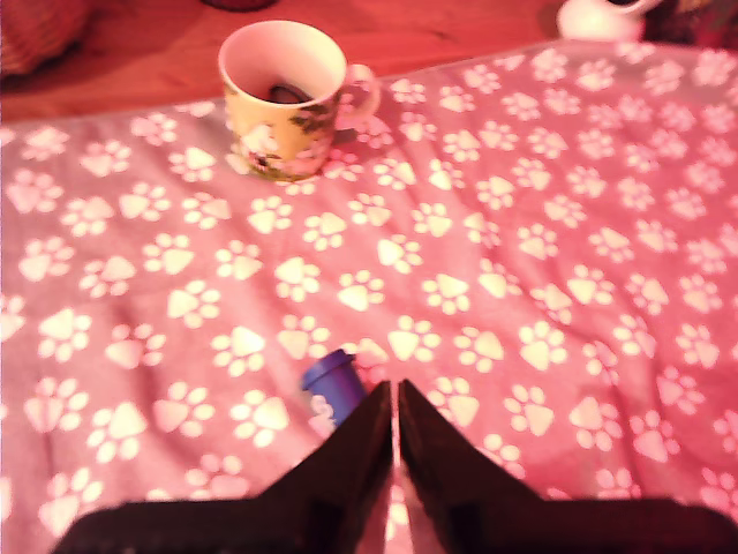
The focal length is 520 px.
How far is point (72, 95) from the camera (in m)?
0.406
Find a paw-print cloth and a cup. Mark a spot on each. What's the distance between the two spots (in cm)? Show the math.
Paw-print cloth: at (516, 242), depth ≈ 39.1 cm
Cup: at (283, 139), depth ≈ 34.8 cm
Difference across the image ≈ 18.0 cm
Depth difference = 39.1 − 34.8 = 4.3 cm
Total distance = √(difference across the image² + depth difference²) = √(18.0² + 4.3²) = 18.5 cm
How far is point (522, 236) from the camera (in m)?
0.396
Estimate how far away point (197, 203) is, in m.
0.370
